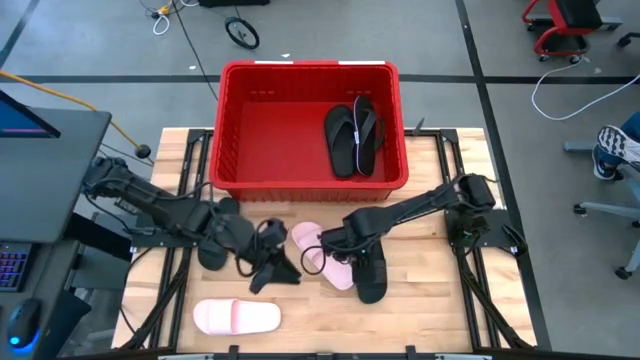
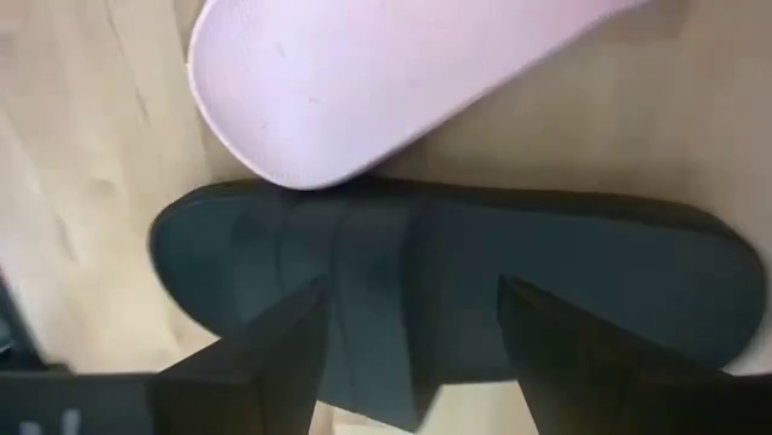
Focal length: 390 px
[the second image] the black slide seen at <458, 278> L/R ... right
